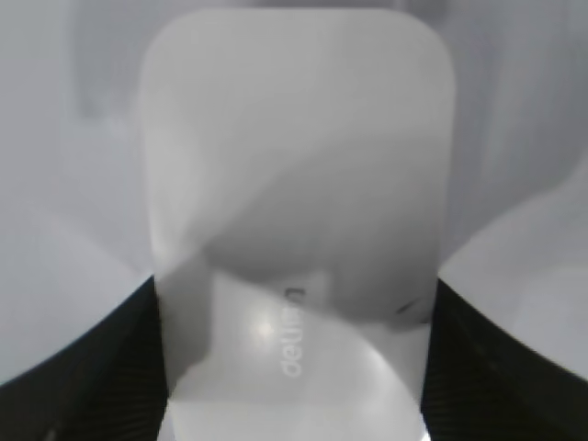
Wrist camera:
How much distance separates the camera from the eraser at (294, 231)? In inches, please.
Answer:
It's about 3.6 in away.
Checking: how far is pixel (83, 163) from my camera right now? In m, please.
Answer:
I'd estimate 0.114 m.
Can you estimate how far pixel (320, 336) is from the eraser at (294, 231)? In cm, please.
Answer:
I get 2.6 cm.
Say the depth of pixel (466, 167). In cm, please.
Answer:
Roughly 11.7 cm.
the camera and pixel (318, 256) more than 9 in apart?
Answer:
no
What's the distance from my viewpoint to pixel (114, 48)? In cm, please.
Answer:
10.5 cm, roughly.
